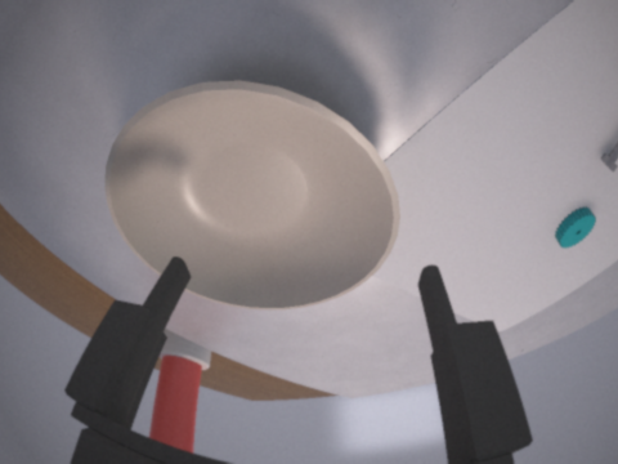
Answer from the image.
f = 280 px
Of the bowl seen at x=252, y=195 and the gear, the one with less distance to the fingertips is the bowl.
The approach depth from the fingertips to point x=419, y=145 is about 0.056 m.
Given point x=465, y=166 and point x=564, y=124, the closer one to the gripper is point x=465, y=166.
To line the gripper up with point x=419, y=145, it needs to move 0.059 m right.
